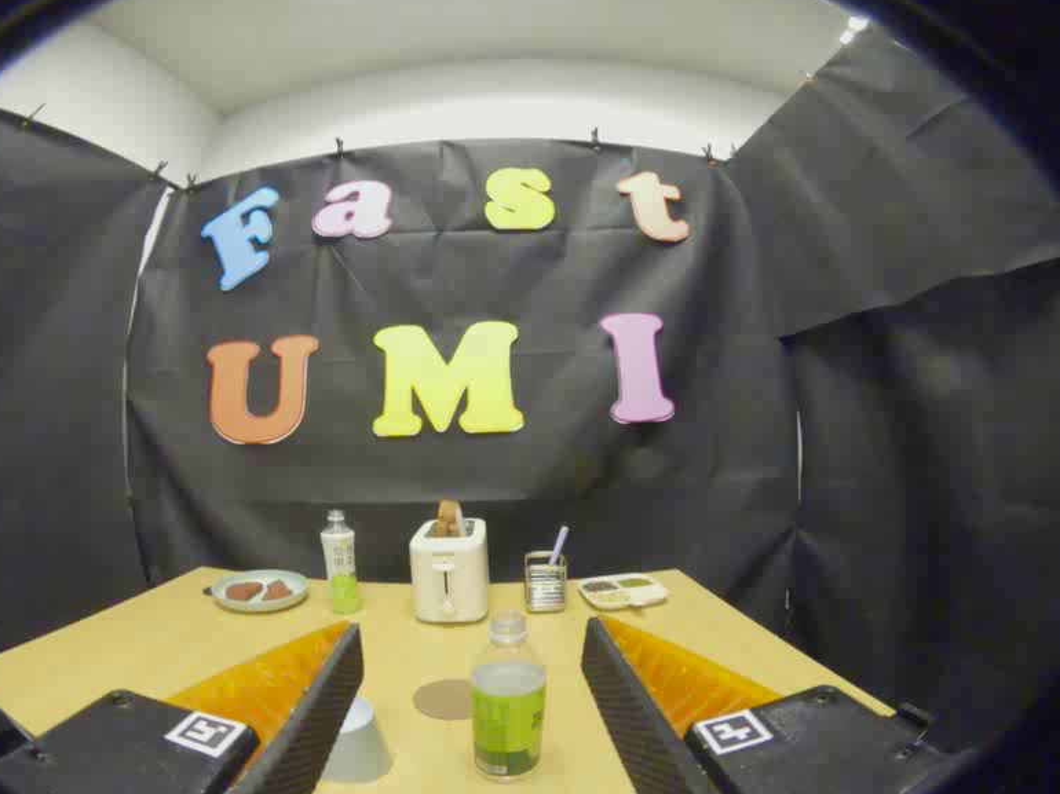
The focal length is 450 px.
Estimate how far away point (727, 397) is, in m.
0.974
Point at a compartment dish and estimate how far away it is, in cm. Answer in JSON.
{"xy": [625, 591], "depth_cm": 75.0}
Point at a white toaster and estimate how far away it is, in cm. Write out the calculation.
Location: (449, 567)
Endpoints: (412, 569), (488, 569)
Span in pixels = 488 - 412 = 76 px
Real span ≈ 12.3 cm
Distance from the camera = focal length · real span / span in pixels = 450 · 12.3 / 76 = 72.8 cm
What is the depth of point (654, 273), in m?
1.021
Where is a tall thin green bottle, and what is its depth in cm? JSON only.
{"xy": [339, 564], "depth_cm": 72.5}
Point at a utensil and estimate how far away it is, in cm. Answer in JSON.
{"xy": [559, 542], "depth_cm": 81.3}
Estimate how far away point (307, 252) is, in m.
1.042
